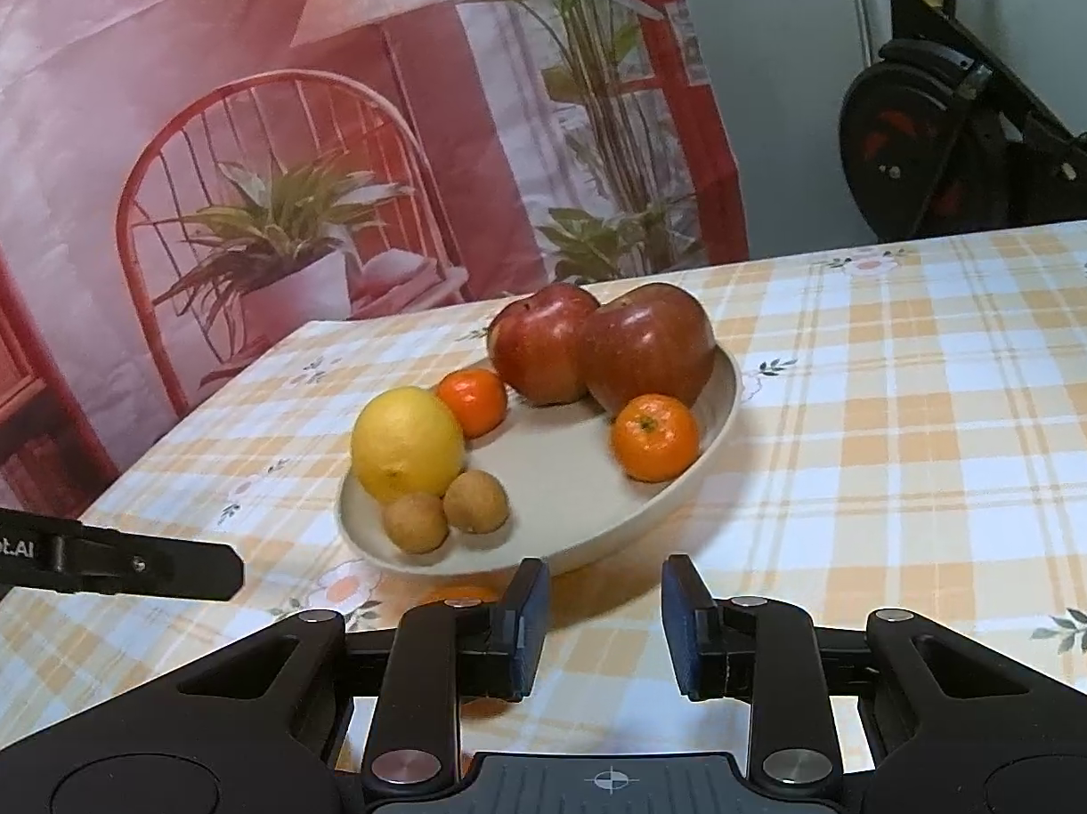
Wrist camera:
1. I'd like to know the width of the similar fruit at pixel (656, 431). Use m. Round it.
0.04
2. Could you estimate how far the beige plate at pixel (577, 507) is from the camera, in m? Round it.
0.28
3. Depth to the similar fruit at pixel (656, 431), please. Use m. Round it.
0.26
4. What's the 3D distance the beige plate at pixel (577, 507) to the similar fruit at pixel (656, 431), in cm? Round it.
5
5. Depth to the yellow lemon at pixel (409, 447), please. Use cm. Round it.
28
